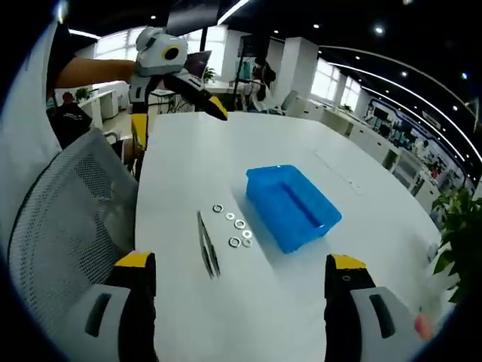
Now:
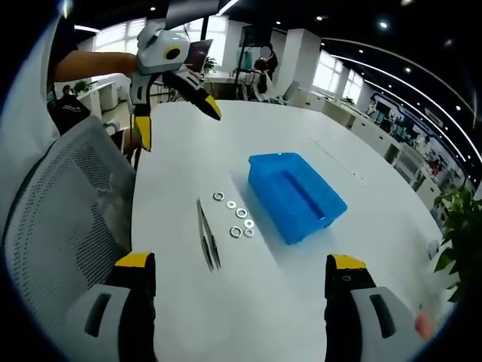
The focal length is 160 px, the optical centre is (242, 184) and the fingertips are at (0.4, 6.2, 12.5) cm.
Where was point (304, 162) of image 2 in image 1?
[300, 173]
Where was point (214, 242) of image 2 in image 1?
[214, 252]
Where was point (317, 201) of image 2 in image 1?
[312, 211]
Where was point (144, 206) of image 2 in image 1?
[146, 216]
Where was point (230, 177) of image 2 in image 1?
[228, 190]
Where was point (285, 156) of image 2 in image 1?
[282, 168]
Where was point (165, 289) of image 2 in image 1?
[166, 294]
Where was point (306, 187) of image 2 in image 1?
[301, 198]
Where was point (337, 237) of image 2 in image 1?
[332, 245]
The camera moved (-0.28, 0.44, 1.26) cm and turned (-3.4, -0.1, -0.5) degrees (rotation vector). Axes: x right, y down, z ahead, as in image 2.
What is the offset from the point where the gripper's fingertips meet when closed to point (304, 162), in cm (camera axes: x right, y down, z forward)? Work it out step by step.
In image 1: (300, 173)
Lens distortion: small
Without the rotation = (300, 173) rotated by (3.4, 0.1, 0.5) degrees = (301, 164)
Shift in x = 301 - 304 = -3 px, too small to triangulate
Depth by eye ~ 31.3 cm
Right of the camera ~ 13.0 cm
Down from the camera ~ -4.6 cm
From the fingertips = (right, down, depth) - fingertips = (13.0, -4.6, 31.3) - (0.4, 6.2, 12.5) = (12.6, -10.8, 18.8) cm
Between the fingers? no
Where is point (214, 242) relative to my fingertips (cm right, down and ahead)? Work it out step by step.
In image 1: (214, 252)
Lens distortion: small
Without the rotation = (214, 252) rotated by (3.4, 0.1, 0.5) degrees = (214, 241)
Shift in y = 241 - 242 = -1 px, too small to triangulate
Depth by eye ~ 21.1 cm
Right of the camera ~ -3.9 cm
Down from the camera ~ 8.2 cm
From the fingertips = (right, down, depth) - fingertips = (-3.9, 8.2, 21.1) - (0.4, 6.2, 12.5) = (-4.3, 2.0, 8.6) cm
Between the fingers? no
